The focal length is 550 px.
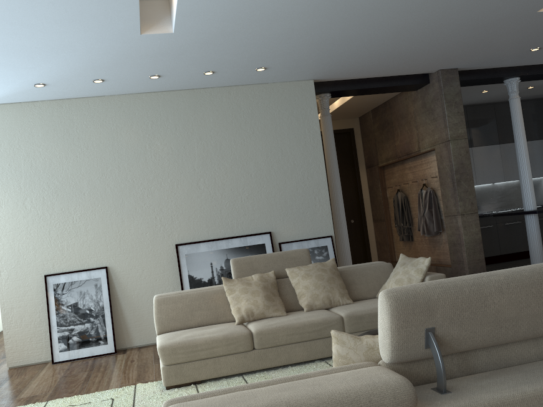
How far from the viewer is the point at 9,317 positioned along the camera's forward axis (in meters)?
6.15

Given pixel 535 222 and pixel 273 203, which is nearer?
pixel 273 203

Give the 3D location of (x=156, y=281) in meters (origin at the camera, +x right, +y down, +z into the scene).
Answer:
(-1.36, 0.93, 6.52)

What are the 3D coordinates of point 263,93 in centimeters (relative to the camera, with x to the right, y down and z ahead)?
(-10, -138, 697)

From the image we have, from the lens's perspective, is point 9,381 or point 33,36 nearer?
point 33,36

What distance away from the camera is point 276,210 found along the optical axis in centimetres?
690

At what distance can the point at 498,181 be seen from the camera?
34.9ft

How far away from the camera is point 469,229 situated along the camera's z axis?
24.5 ft

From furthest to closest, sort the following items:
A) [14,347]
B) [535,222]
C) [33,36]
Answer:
1. [535,222]
2. [14,347]
3. [33,36]

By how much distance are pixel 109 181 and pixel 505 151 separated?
7.70m

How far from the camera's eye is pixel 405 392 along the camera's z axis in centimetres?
164

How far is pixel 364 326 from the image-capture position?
186 inches

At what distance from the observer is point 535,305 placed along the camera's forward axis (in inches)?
76.8

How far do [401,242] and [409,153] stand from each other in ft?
5.59

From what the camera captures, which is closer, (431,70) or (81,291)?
(81,291)

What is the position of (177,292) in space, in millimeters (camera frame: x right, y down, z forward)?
(-889, 842, 5221)

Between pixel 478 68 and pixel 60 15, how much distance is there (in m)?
5.77

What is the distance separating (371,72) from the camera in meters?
7.19

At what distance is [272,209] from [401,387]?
5.27 m

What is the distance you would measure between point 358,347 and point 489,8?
177 inches

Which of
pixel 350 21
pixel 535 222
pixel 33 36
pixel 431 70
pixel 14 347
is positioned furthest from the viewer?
pixel 535 222

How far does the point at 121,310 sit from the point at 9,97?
271 centimetres

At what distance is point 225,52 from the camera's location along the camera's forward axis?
18.3ft
